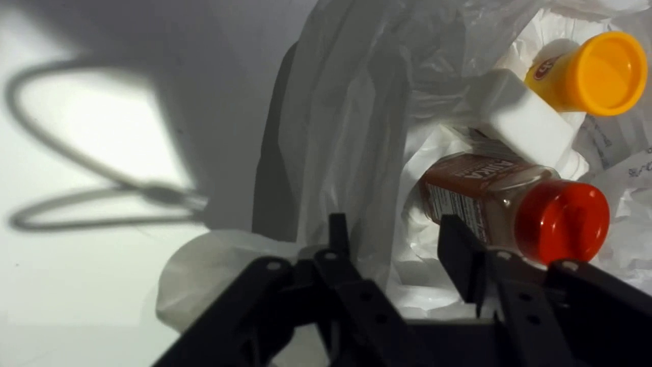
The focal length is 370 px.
Find the distance between the spot at <87, 143> and the camera. Round it. -> Looks like 21 cm.
Say the depth of the bottle at <470, 194>. Round it. -> Approximately 22 cm.
So is the box at <530, 120> further from the camera than 10 cm, would you say? Return a boolean. -> True
Depth to the spot at <86, 279>, please. Round it. -> It's 22 cm away.
How far into the scene is the spot at <472, 174>, counting from the camera? Round it. -> I'd estimate 23 cm.
